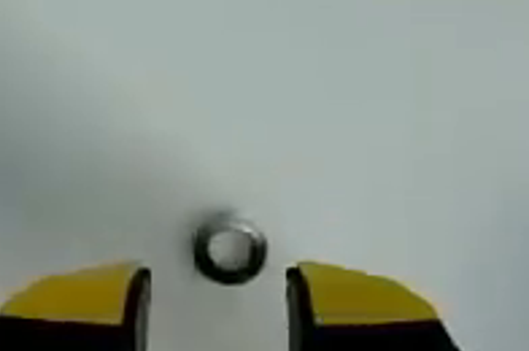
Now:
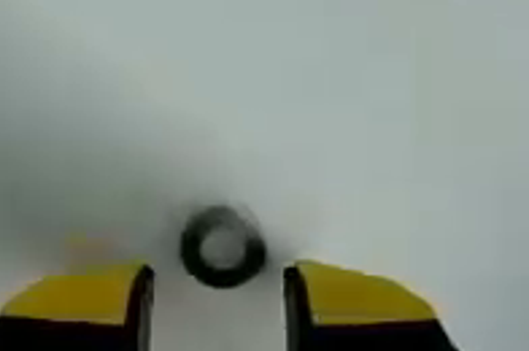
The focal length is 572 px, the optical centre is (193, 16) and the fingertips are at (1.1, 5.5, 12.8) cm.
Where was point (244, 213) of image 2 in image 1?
[248, 217]
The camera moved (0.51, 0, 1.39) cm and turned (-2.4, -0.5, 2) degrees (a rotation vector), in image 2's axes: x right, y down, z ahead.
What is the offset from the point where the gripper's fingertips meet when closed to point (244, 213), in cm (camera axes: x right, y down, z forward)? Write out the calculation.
In image 1: (248, 217)
Lens distortion: too large to triangulate
Depth: about 12.6 cm
Right of the camera: about 1.2 cm
Down from the camera: about 4.5 cm
From the fingertips = (right, down, depth) - fingertips = (1.2, 4.5, 12.6) - (1.1, 5.5, 12.8) = (0.1, -1.0, -0.2) cm
Would the fingertips close on that exact spot? yes
